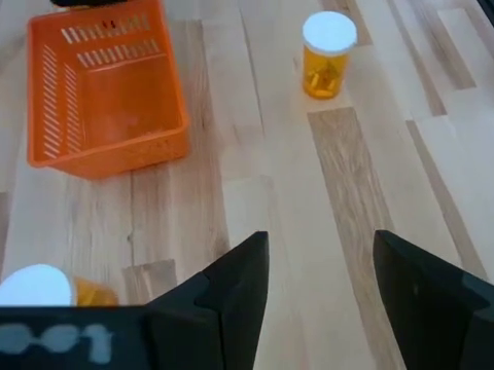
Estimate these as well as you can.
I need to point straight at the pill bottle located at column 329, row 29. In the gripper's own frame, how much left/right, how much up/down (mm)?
18 mm right / 85 mm up.
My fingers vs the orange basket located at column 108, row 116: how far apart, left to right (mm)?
186 mm left.
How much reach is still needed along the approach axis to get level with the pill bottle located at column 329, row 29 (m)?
Approximately 0.204 m.
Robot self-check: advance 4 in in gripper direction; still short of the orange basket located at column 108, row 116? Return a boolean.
true
